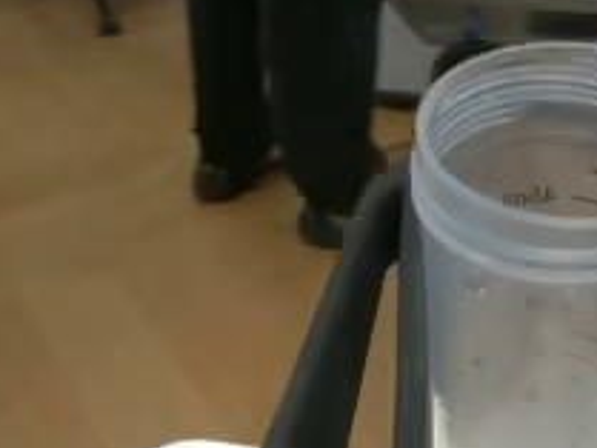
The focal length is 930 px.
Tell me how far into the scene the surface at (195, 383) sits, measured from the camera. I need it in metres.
1.41
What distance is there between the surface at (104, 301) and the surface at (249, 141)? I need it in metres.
0.37
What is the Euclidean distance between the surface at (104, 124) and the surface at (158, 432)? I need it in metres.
0.87
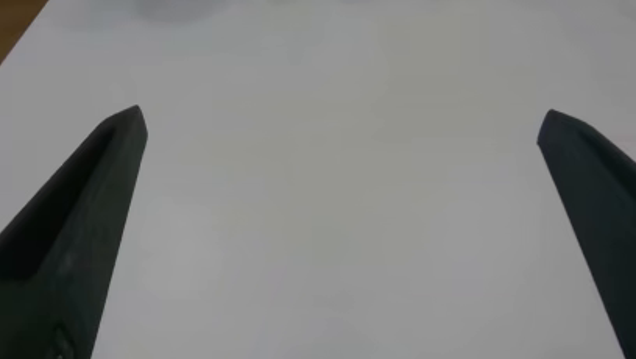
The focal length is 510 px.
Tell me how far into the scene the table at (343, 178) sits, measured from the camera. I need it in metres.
0.30
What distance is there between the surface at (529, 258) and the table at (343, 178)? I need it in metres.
0.11
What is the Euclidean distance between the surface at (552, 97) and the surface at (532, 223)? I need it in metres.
0.12
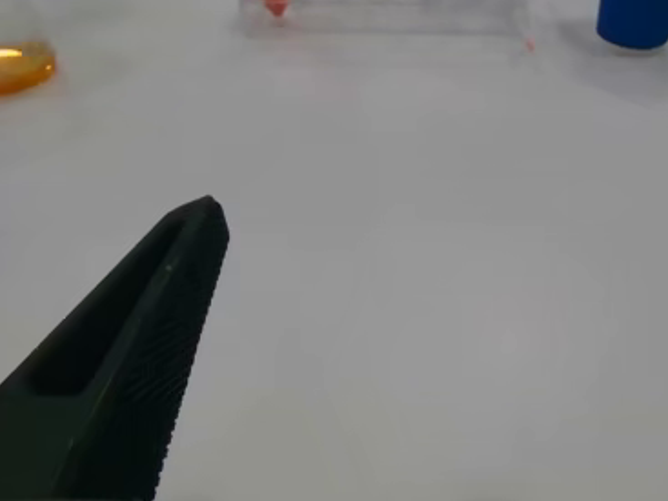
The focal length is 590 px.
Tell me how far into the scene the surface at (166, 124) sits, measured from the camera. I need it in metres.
0.42
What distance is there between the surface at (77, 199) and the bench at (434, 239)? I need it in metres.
0.21
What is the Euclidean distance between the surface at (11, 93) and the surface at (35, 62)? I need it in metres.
0.03
